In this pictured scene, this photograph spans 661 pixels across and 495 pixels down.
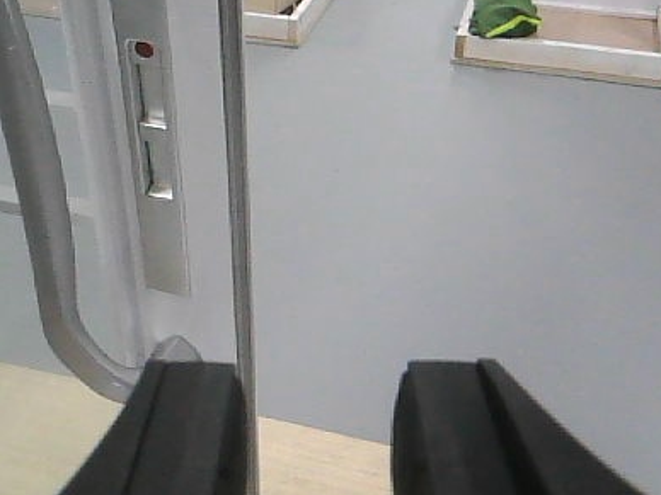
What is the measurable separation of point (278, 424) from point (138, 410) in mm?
1305

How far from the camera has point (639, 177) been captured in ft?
6.77

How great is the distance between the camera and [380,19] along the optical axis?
9.146 feet

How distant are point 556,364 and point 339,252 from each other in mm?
492

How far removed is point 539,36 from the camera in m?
2.63

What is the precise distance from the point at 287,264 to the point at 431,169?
512 millimetres

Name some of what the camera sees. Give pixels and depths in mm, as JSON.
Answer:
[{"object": "handle", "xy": [31, 155], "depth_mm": 337}]

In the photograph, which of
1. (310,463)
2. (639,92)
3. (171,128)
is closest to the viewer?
(171,128)

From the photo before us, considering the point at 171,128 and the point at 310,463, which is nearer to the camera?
the point at 171,128

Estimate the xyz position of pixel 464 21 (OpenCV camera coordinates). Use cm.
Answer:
(41.8, -70.7, 259.1)

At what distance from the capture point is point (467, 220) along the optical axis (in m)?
1.89

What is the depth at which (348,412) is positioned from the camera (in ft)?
4.68

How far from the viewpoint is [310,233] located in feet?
5.98

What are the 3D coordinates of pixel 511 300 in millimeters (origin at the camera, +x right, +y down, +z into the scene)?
(360, 104, 1680)

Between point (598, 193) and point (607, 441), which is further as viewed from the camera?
point (598, 193)

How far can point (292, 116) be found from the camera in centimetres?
224.0

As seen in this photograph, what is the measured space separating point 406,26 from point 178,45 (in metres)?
2.50

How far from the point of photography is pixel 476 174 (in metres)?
2.04
